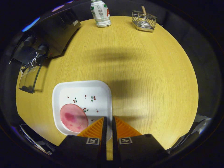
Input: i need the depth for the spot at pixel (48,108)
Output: Estimated at 168 millimetres.
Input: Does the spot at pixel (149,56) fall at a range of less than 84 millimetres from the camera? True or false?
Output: false
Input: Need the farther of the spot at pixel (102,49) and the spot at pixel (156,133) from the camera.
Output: The spot at pixel (102,49) is farther.
